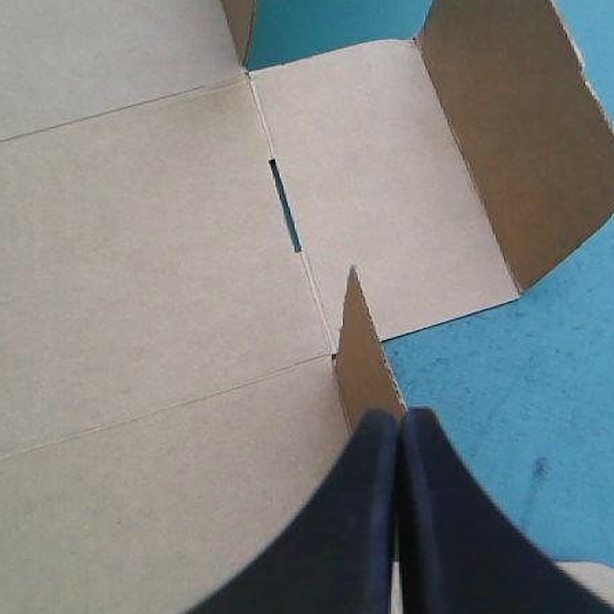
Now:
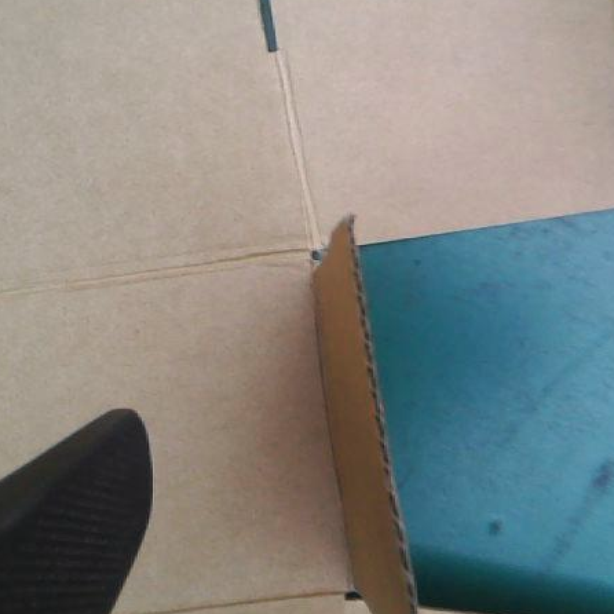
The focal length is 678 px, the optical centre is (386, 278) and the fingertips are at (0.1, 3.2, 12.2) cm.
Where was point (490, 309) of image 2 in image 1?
[445, 373]
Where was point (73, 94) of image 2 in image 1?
[186, 292]
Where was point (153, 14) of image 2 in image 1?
[230, 244]
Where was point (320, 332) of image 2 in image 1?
[343, 397]
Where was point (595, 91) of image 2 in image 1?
[478, 244]
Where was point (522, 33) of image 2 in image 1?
[432, 223]
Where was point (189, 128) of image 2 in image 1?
[254, 299]
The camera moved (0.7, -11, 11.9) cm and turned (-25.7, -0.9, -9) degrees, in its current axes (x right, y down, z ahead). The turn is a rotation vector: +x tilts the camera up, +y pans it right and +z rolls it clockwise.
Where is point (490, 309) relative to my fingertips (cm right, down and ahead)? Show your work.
Match in image 1: (445, 373)
Lens distortion: small
With the camera's turn undone = (445, 373) rotated by (25.7, 0.9, 9) degrees = (467, 72)
Disparity in y = 72 − 309 = -237 px
Pixels from centre = 72 − 278 = -206 px
Depth = (focal length × move down − pixels from centre × move ahead) ÷ disparity = (678 × (-11) − (-206) × 11.9) ÷ (-237) = (-7458 − (-2451.4)) ÷ (-237) = -5006.6 ÷ (-237) = 21.1 cm
Right of the camera = (x − centre x) × depth ÷ focal length = (490 − 386) × 21.1 ÷ 678 = 3.2 cm
Down from the camera = (y − centre y) × depth ÷ focal length = (309 − 278) × 21.1 ÷ 678 = 1.0 cm
From the fingertips = (right, down, depth) − fingertips = (3.2, 1.0, 21.1) − (0.1, 3.2, 12.2) = (3.1, -2.2, 8.9) cm
Is that point where the fingertips would close? no
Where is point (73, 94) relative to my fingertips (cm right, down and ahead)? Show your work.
Match in image 1: (186, 292)
Lens distortion: small
With the camera's turn undone = (186, 292) rotated by (25.7, 0.9, 9) degrees = (203, -65)
Disparity in y = -65 − 94 = -159 px
Pixels from centre = -65 − 278 = -343 px
Depth = (focal length × move down − pixels from centre × move ahead) ÷ disparity = (678 × (-11) − (-343) × 11.9) ÷ (-159) = (-7458 − (-4081.7)) ÷ (-159) = -3376.3 ÷ (-159) = 21.2 cm
Right of the camera ≈ -9.7 cm
Down from the camera ≈ -5.7 cm
From the fingertips = (right, down, depth) − fingertips = (-9.7, -5.7, 21.2) − (0.1, 3.2, 12.2) = (-9.8, -8.9, 9.0) cm
Is that point where the fingertips would close? no
